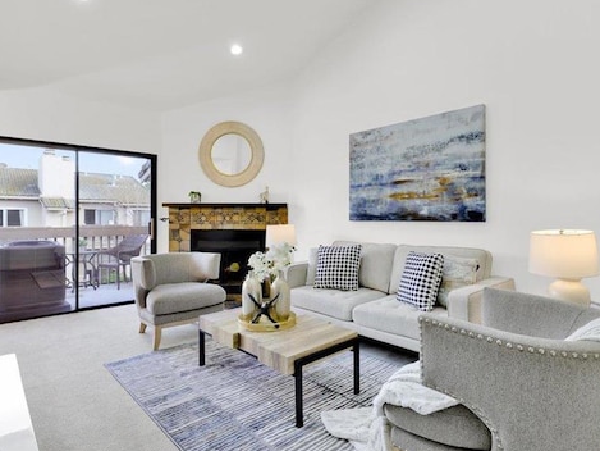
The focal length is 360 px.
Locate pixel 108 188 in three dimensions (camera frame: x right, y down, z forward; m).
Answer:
(-2.55, -0.49, 4.82)

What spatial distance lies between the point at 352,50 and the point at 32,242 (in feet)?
14.4

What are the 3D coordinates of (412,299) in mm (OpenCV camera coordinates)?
(928, 603, 2958)

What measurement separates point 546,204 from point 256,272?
2329 mm

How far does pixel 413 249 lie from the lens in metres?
3.42

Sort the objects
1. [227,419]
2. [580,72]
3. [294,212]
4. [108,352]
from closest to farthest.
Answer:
[227,419]
[580,72]
[108,352]
[294,212]

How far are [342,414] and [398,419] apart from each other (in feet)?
2.55

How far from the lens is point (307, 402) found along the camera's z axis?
2300 mm

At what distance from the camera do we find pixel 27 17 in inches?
118

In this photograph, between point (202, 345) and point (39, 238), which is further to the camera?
point (39, 238)

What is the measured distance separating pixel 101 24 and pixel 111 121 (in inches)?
66.5

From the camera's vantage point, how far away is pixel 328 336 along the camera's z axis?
235cm

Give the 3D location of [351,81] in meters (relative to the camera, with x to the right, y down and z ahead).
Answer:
(0.60, -1.69, 4.18)

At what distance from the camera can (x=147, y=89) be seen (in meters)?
4.49

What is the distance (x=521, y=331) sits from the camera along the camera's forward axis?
172cm

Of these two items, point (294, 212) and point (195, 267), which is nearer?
point (195, 267)

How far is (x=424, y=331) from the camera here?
4.25ft

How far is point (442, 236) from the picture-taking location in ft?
11.3

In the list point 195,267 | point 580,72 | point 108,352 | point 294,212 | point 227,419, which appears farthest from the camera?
point 294,212

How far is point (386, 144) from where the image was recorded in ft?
12.5

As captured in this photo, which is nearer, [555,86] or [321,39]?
[555,86]

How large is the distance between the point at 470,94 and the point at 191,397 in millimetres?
3332

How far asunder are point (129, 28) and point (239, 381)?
3.28 metres
